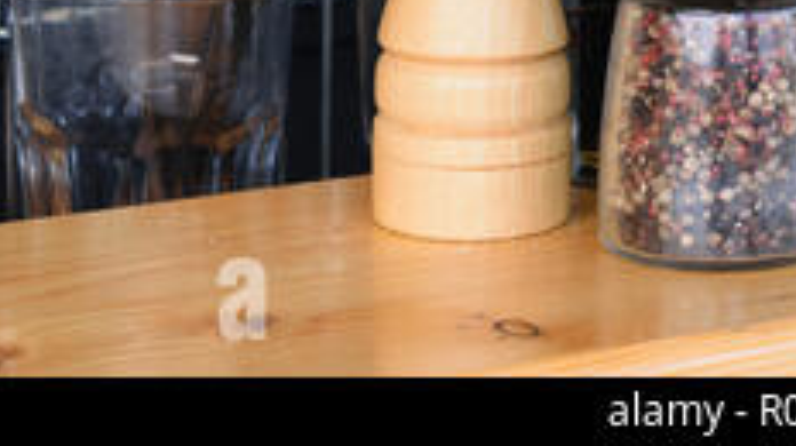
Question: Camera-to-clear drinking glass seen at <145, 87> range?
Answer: 46.4 inches.

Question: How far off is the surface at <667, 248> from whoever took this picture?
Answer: 43.4 inches.

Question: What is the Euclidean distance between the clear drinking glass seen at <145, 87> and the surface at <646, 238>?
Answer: 7.0 inches.

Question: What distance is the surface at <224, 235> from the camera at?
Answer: 44.6 inches.

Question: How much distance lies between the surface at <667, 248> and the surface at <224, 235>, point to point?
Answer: 5.4 inches.

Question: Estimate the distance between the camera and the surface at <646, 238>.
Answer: 43.5 inches.

